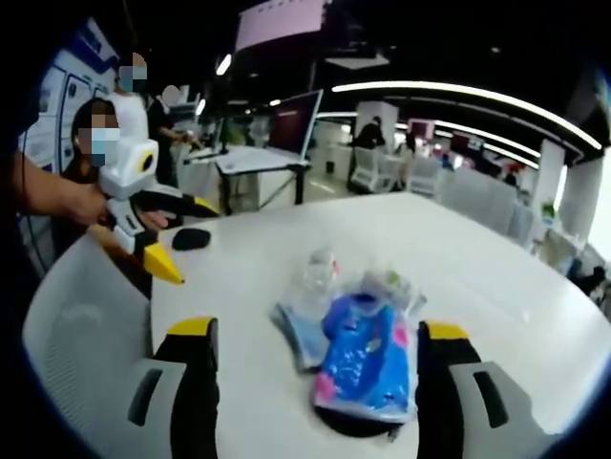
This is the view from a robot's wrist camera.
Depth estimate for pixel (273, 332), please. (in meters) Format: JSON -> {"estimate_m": 0.24}
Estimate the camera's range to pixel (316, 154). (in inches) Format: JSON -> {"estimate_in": 185}
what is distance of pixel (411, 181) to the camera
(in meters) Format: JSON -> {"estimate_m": 2.50}
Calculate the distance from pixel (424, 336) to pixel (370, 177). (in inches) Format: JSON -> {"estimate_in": 105}
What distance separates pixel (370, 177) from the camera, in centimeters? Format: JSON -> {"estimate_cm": 253}
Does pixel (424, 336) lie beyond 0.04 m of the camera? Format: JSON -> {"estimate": true}
